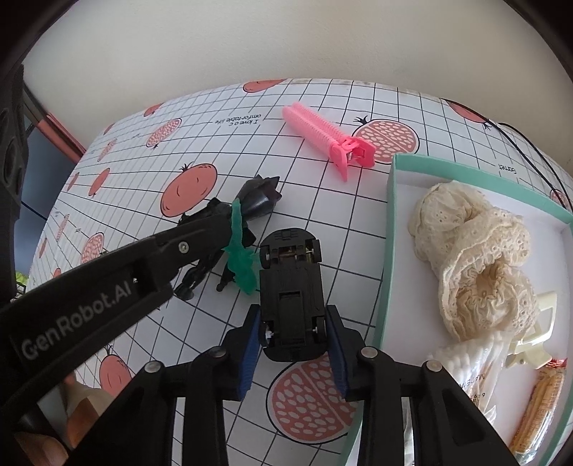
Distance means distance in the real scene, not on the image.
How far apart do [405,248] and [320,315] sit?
0.072 meters

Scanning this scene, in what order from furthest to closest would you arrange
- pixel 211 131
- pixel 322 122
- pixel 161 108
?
pixel 161 108
pixel 211 131
pixel 322 122

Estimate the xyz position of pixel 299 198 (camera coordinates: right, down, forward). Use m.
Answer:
(0.007, -0.042, 0.165)

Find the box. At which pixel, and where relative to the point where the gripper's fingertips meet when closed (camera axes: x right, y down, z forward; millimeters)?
[392, 222], offset (56, -53, -17)

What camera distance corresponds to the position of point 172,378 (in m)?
0.065

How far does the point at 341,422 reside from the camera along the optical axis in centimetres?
10.2

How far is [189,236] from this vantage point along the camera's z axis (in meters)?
0.089

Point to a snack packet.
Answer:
(537, 405)

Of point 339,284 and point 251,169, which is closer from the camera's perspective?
point 339,284

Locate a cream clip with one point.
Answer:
(534, 337)

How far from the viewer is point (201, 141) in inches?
9.01

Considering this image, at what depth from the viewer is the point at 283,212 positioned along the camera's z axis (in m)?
0.163

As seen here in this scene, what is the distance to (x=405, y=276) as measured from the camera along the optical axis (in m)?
0.124

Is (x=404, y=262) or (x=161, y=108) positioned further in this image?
(x=161, y=108)

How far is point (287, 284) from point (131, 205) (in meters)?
0.234

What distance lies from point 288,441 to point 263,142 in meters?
0.251

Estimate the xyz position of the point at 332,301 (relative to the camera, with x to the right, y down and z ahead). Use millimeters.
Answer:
(26, 30, 132)

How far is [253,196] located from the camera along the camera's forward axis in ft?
0.465

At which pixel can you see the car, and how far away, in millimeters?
(290,290), 115 millimeters

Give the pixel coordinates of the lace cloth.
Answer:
(476,258)

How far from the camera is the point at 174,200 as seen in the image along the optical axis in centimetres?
19.8

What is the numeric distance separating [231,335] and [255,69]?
443 millimetres
